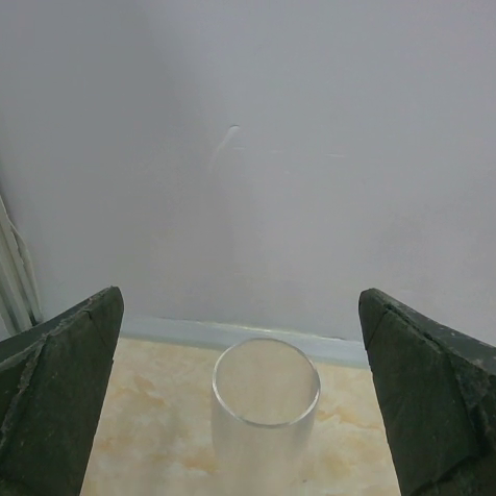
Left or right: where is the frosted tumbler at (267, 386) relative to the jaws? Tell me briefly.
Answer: My answer: right.
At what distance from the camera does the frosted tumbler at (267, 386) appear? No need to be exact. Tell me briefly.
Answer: 21 cm, roughly.
